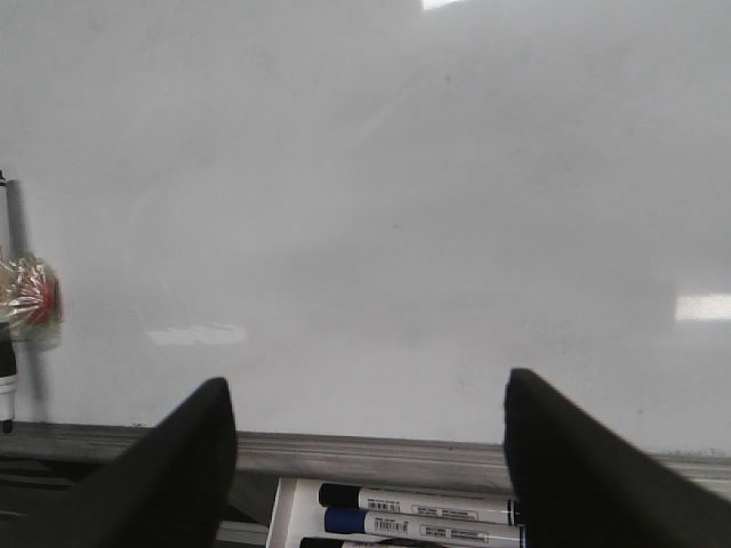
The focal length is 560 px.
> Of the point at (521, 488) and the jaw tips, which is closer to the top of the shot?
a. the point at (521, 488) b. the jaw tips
b
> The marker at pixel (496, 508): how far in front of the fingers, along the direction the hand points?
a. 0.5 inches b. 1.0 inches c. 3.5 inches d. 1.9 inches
c
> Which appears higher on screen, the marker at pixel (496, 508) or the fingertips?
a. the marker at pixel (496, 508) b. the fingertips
b
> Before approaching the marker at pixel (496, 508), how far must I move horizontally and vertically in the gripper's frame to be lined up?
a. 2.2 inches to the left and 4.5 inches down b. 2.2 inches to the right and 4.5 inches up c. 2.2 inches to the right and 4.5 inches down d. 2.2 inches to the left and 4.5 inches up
c
